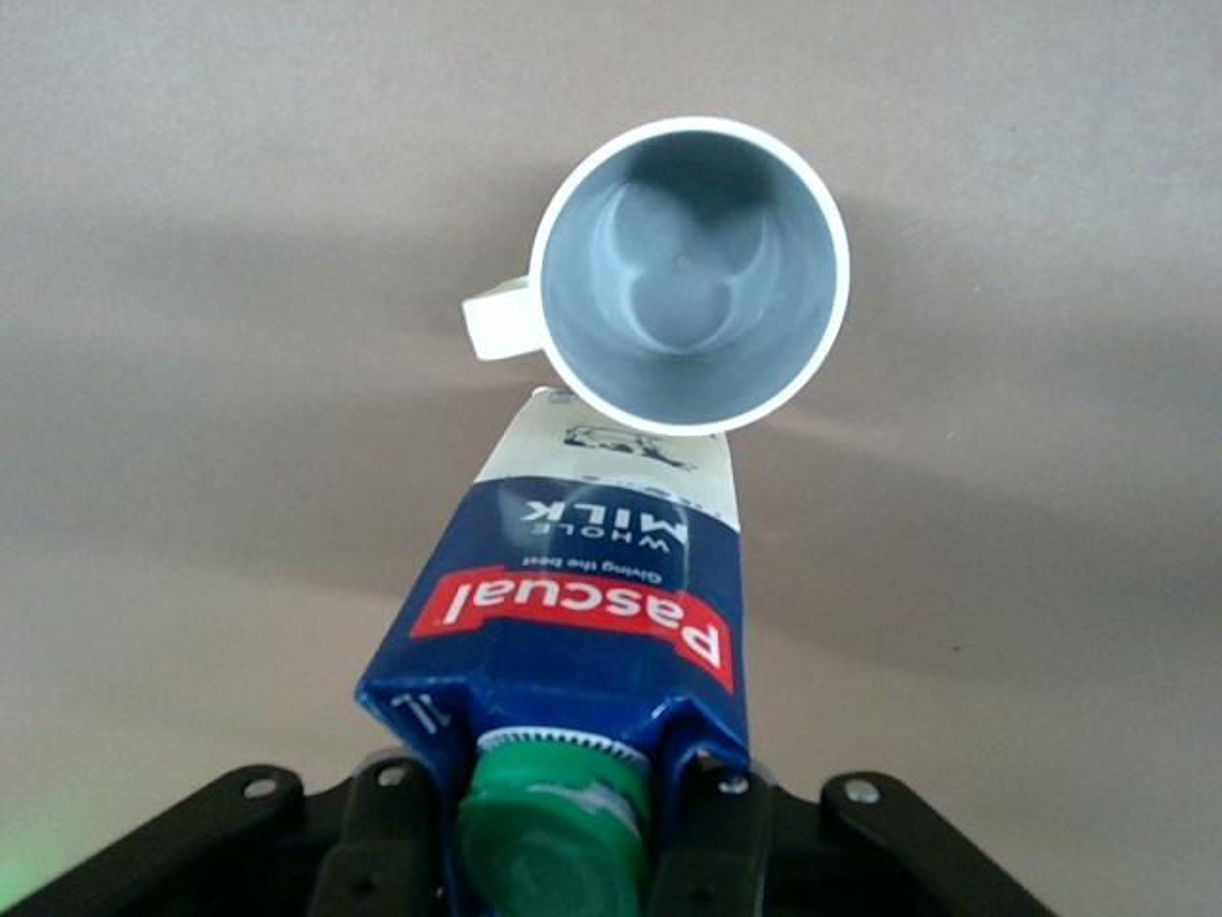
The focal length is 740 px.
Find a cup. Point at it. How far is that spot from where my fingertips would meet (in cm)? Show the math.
Where the fingertips would meet: at (570, 746), depth ≈ 16.4 cm
Cup: at (680, 295), depth ≈ 28.6 cm
Ahead = object depth − fingertip depth = 28.6 − 16.4 = 12.2 cm
Right of the fingertips ≈ 3.5 cm
Down from the fingertips ≈ -12.9 cm
Distance = √(ahead² + right² + down²) = √(12.2² + 3.5² + (-12.9)²) = 18.1 cm
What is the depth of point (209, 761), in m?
0.384
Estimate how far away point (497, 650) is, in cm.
12.0
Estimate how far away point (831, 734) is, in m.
0.346
